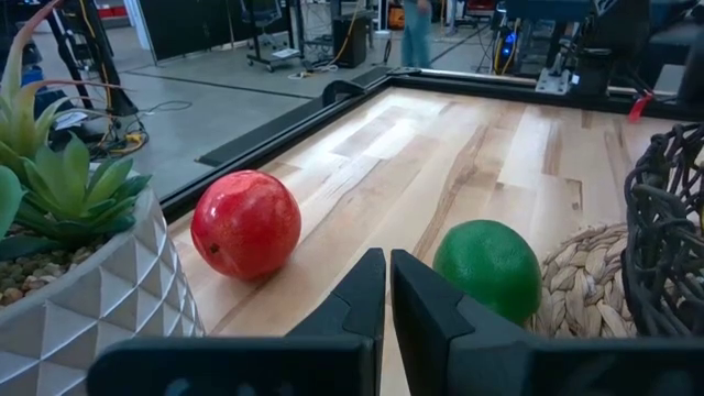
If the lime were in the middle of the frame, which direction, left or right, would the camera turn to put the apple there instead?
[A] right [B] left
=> B
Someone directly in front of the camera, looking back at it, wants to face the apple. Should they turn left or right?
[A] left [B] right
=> B
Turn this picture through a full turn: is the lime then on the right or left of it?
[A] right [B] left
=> A
